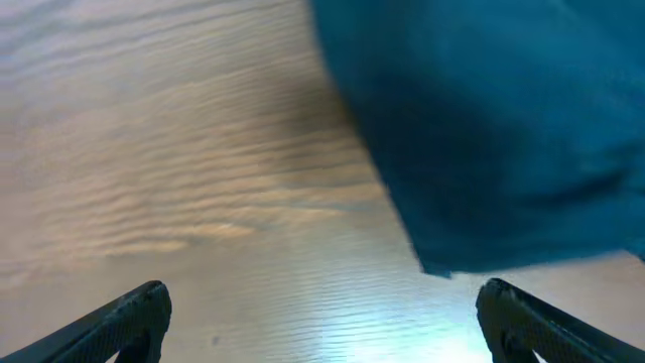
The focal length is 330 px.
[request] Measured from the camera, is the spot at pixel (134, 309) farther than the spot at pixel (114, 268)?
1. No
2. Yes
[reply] 1.
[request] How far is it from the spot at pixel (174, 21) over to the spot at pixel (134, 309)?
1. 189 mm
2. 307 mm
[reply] 2.
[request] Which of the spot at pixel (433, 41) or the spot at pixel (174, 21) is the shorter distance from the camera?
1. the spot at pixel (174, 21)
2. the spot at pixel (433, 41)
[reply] 2.
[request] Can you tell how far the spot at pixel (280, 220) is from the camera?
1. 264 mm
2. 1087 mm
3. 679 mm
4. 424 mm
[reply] 1.
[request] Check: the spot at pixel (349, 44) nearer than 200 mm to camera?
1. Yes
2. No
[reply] 2.
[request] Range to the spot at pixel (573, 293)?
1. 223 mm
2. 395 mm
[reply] 1.
